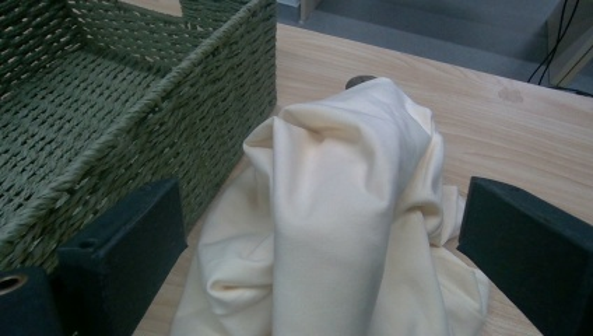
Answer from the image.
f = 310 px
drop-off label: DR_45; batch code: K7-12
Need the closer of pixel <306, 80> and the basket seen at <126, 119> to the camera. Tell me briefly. The basket seen at <126, 119>, I think.
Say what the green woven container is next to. The green woven container is next to a cream cloth on the wooden surface.
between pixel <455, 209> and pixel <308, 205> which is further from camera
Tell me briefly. Pixel <455, 209> is deeper.
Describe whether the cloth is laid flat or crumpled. Crumpled and bunched up
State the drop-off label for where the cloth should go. The cloth should go to the drop-off labelled DR_45.
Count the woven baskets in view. One basket
